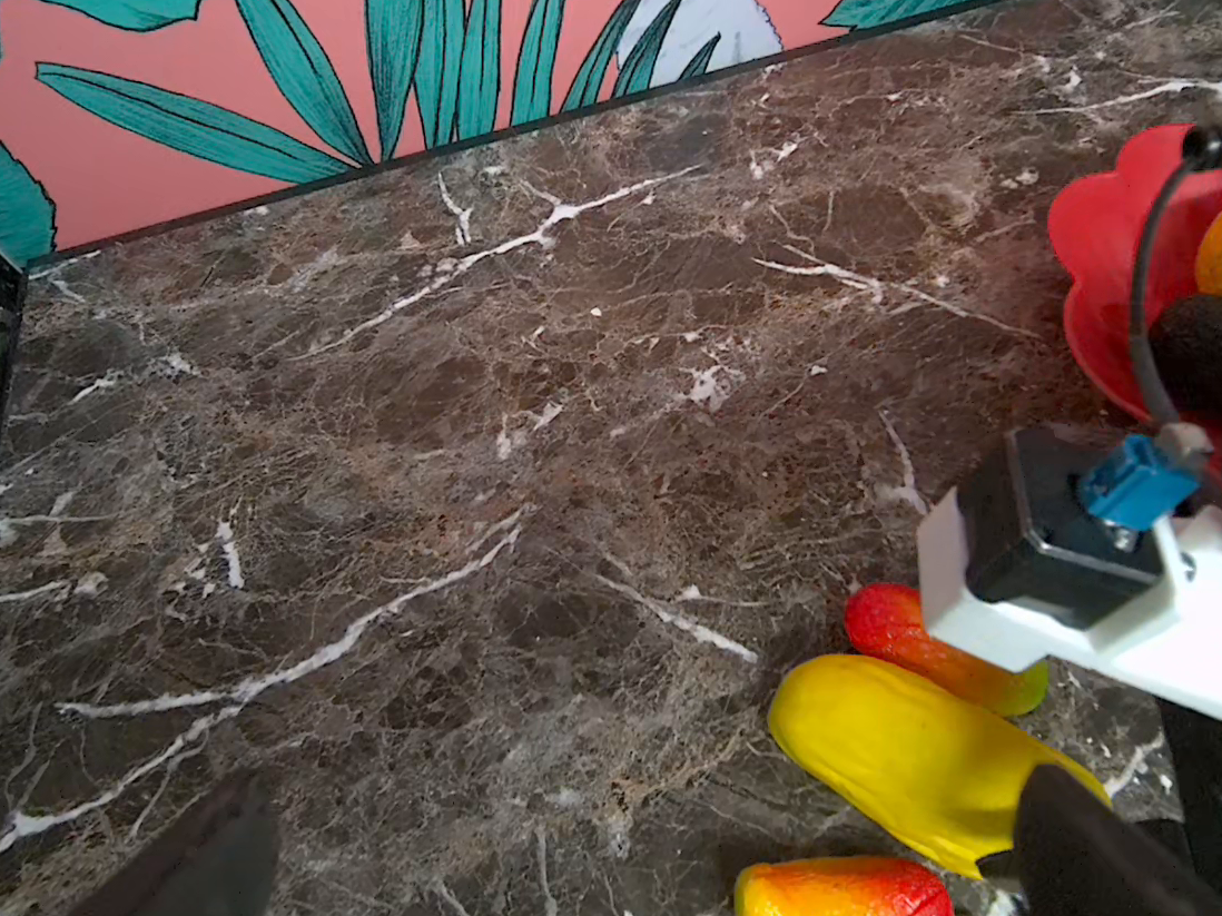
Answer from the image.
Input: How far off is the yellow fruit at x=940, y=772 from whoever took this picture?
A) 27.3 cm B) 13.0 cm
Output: A
